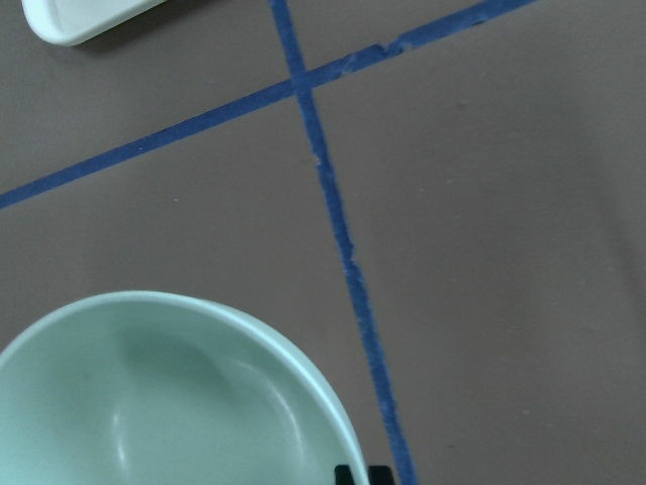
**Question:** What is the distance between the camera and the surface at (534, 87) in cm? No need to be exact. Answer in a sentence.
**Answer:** The surface at (534, 87) lies at roughly 23 cm from the camera.

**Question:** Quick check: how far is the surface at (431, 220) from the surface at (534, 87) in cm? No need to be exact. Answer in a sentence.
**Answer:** As the crow flies, the surface at (431, 220) to the surface at (534, 87) is 8 cm.

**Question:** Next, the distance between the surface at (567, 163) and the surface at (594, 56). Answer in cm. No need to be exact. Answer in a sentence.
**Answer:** Going straight from the surface at (567, 163) to the surface at (594, 56) covers 5 cm.

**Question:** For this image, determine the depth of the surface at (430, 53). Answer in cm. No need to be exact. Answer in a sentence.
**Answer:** As far as I can tell, the surface at (430, 53) is 24 cm from the camera.

